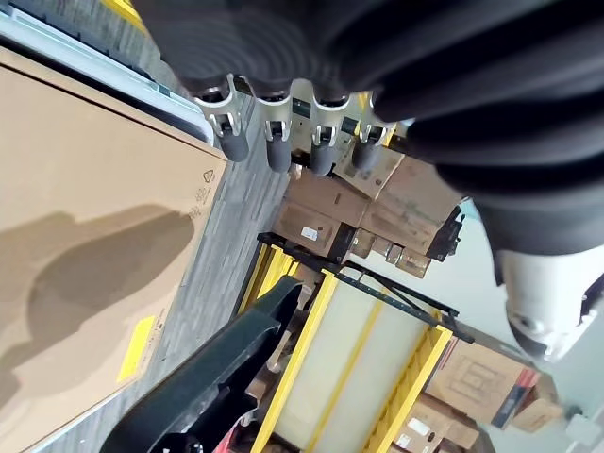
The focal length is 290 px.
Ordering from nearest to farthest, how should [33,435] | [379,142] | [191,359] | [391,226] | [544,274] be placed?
[544,274]
[379,142]
[191,359]
[33,435]
[391,226]

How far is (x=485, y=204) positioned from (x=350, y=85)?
0.135 feet

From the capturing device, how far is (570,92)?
1.87 inches

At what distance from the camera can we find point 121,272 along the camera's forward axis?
0.355 metres

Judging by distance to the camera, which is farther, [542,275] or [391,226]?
[391,226]

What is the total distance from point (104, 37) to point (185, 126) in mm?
567

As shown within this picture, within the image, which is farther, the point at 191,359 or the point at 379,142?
the point at 191,359

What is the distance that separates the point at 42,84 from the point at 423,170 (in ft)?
4.393

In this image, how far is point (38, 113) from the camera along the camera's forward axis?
0.711ft

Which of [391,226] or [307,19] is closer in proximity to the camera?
[307,19]

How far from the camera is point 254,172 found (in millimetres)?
1564

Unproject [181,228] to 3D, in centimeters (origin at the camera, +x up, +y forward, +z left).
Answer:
(2.1, 42.6, 18.3)

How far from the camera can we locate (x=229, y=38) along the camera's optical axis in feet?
0.216

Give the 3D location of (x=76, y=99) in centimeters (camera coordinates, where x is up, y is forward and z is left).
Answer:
(11.5, 23.7, 18.6)

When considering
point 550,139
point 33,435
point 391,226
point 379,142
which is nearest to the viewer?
point 550,139

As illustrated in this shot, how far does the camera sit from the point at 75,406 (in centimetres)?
38.1

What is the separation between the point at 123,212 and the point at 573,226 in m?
0.367

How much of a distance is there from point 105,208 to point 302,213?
1684mm

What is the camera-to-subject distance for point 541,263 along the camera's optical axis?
7.2 cm

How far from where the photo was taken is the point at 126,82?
0.997ft

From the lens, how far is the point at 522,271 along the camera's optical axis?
0.077 meters

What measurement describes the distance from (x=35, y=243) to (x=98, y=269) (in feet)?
0.251

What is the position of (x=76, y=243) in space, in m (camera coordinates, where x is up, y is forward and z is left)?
(0.000, 0.288, 0.225)
